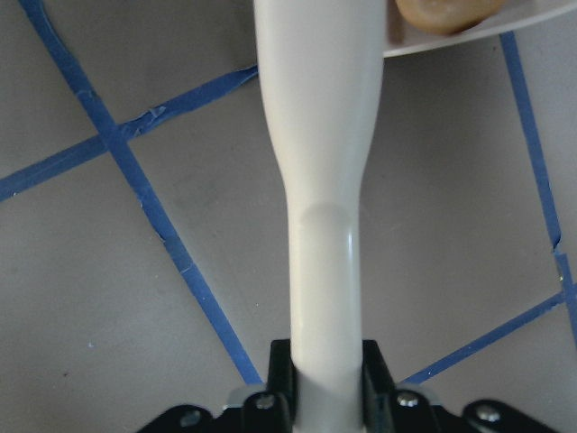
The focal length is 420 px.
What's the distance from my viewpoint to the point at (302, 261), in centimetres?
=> Maybe 13.4 cm.
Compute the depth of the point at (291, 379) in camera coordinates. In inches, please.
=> That's 5.2 in.
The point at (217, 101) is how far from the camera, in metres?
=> Estimated at 0.230 m.
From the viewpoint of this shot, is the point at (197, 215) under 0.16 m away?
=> No
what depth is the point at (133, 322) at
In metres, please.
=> It's roughly 0.250 m from the lens.
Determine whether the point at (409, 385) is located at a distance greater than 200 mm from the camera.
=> Yes
